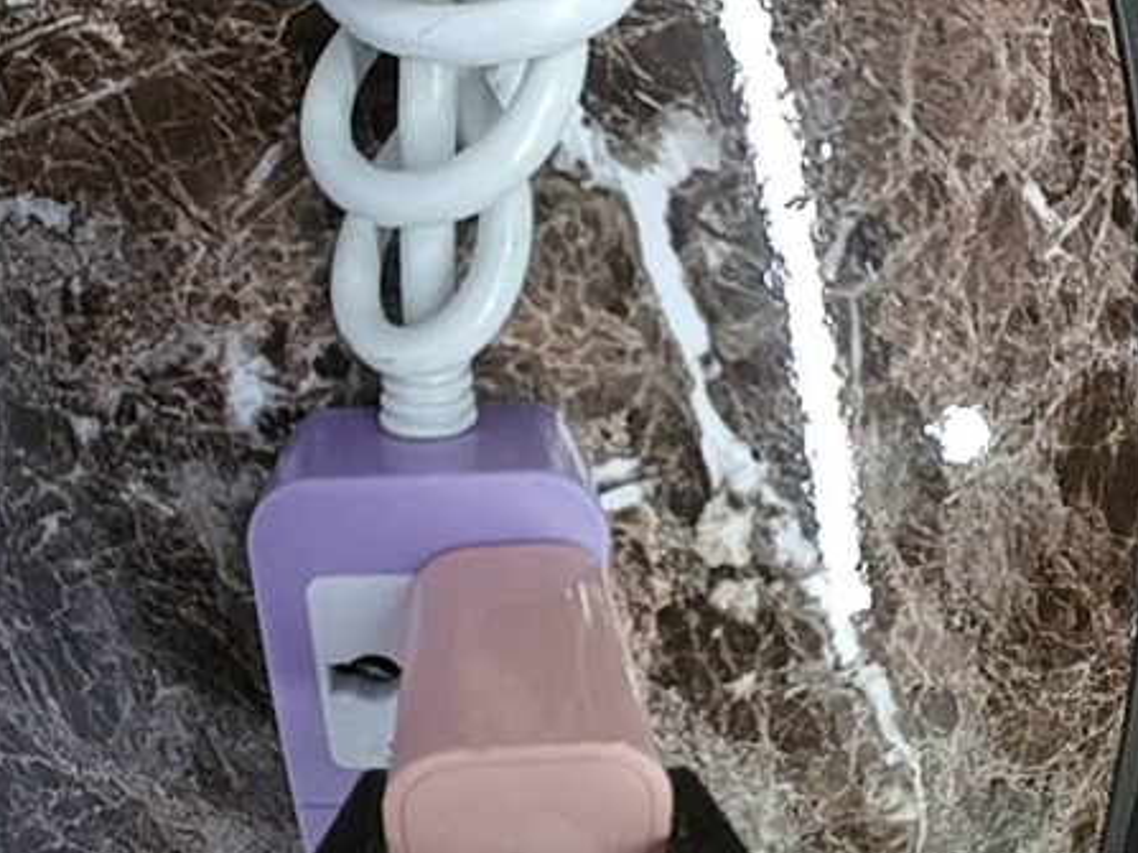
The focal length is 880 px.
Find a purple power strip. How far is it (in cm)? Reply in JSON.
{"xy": [362, 507], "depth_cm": 11.2}
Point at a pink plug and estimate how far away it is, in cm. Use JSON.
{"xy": [530, 803], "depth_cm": 7.3}
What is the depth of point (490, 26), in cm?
9.2
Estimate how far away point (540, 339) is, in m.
0.138
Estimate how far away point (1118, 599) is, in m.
0.160
